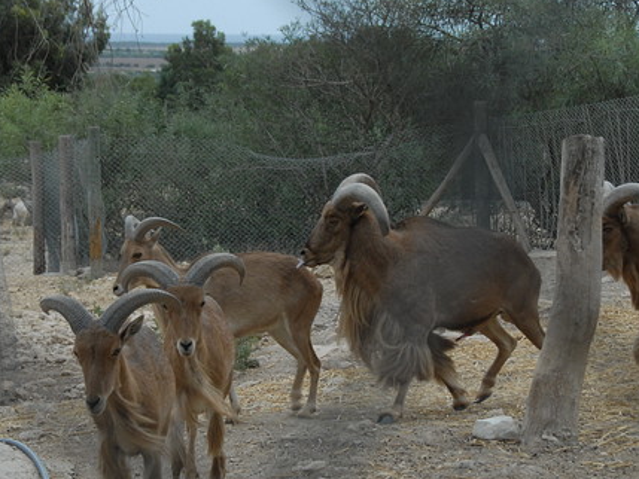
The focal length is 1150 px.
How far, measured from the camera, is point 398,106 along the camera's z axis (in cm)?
1514

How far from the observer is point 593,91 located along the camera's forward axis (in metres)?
14.8

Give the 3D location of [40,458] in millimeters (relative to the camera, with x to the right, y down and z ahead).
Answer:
(-1624, 1281, 6673)

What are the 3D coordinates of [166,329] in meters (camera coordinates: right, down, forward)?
(-0.88, 0.52, 6.60)

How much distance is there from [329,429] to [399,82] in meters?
8.23

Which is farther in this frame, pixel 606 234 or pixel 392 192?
pixel 392 192

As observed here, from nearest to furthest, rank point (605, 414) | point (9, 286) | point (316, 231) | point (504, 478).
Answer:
point (504, 478) → point (605, 414) → point (316, 231) → point (9, 286)

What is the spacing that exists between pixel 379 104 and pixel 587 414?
9.05 meters

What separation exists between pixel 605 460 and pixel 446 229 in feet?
9.37

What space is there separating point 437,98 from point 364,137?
1131 millimetres

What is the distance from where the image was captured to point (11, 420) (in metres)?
7.94

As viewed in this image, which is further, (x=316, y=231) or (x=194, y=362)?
(x=316, y=231)

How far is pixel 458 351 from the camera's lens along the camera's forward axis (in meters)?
9.86

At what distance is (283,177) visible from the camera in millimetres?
14951

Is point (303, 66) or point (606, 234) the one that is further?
point (303, 66)

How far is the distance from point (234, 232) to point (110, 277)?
72.1 inches

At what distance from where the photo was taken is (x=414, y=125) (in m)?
15.1

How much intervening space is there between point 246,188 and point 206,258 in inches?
344

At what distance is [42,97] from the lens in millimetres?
21424

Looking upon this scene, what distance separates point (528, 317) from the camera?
8.02 meters

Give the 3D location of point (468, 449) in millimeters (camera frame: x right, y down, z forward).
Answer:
(800, 1133, 6195)

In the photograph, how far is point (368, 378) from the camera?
9.11 m

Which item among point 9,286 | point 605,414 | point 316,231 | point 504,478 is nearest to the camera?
point 504,478
